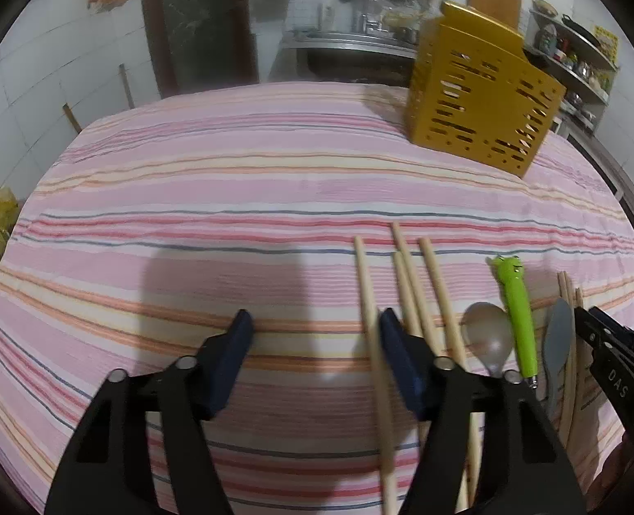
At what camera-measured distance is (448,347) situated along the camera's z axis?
0.11 m

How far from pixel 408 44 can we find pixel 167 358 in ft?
4.48

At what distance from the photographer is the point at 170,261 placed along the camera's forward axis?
13.5 cm

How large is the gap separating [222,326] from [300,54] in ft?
3.30

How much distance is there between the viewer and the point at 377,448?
87 millimetres

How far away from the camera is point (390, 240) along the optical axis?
0.490 feet

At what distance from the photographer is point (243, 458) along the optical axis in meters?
0.08

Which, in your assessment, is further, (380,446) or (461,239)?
(461,239)

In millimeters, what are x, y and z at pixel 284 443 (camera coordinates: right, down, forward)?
(-14, 82, 88)

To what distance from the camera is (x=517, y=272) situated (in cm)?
12.1

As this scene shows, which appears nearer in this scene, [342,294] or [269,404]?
[269,404]

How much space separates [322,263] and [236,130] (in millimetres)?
170

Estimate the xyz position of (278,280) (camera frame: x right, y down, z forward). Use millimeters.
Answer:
(-20, 12, 133)

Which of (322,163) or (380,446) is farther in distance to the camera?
(322,163)

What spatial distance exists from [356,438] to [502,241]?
0.16m

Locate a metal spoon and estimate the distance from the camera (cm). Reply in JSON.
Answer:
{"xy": [488, 334], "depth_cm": 11.2}

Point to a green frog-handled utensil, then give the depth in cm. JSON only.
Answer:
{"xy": [517, 310], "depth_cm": 11.3}

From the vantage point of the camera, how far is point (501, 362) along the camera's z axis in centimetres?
10.3

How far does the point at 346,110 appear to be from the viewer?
246mm

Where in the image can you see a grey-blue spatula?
[558, 339]
